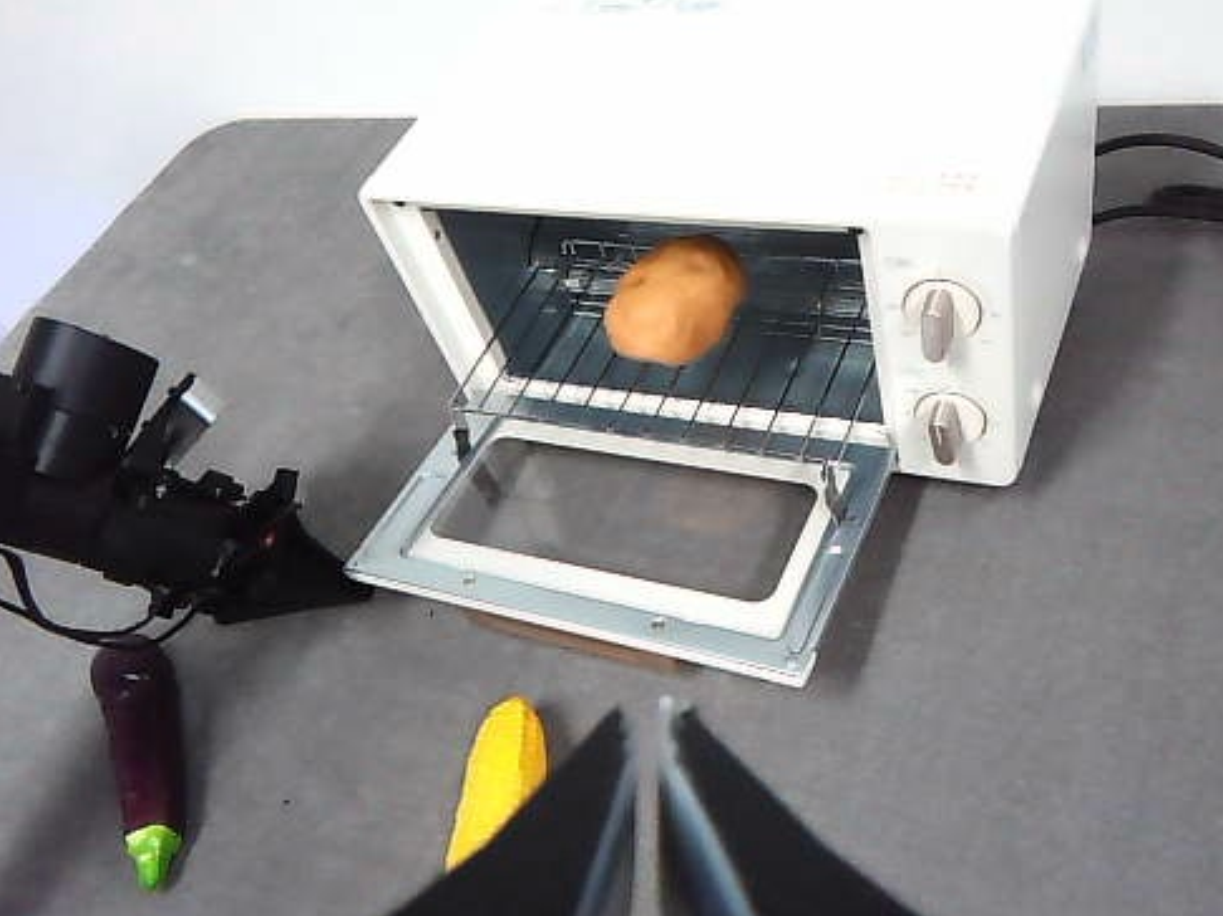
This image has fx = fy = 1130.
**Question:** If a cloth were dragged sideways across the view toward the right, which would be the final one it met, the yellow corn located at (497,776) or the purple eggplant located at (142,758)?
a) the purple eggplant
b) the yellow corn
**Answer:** b)

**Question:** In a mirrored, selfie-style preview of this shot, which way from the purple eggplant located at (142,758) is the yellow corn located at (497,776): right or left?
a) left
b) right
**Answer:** a)

